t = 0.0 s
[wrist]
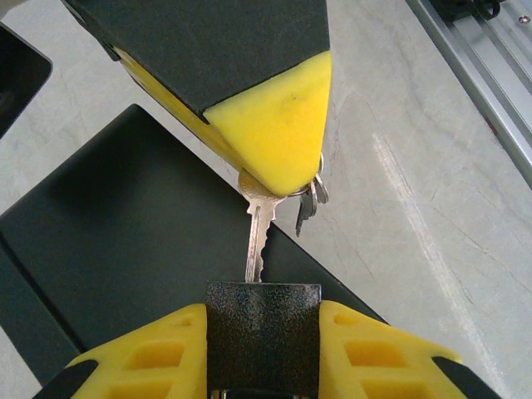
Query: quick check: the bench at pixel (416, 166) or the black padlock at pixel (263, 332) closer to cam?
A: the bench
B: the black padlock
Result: B
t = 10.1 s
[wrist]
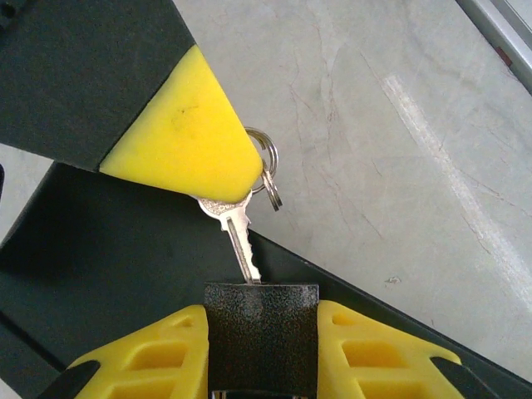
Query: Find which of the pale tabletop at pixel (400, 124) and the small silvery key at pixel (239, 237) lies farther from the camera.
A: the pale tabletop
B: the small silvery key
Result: A
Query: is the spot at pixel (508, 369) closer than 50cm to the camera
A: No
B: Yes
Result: B
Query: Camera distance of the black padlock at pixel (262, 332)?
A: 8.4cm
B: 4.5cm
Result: A
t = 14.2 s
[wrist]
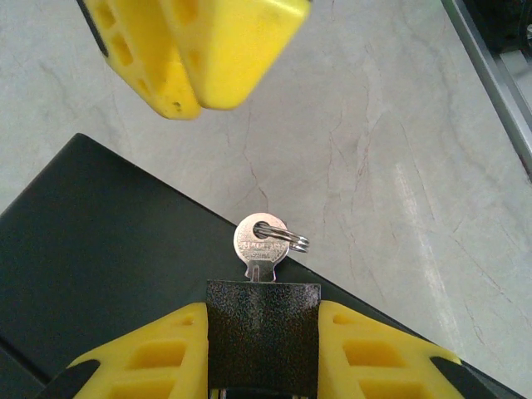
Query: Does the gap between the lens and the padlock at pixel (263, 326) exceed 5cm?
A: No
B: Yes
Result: B
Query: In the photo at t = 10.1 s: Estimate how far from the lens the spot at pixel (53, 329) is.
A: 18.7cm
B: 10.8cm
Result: B
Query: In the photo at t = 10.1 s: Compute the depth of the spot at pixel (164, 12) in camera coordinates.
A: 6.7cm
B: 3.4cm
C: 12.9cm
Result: A
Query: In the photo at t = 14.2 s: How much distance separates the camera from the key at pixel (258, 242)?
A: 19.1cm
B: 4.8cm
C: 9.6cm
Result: C
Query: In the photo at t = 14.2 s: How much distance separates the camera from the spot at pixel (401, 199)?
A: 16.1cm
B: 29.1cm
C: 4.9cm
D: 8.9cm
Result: B
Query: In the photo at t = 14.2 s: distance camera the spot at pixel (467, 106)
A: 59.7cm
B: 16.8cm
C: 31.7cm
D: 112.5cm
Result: C
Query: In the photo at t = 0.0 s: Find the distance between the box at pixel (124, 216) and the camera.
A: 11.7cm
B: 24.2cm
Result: A
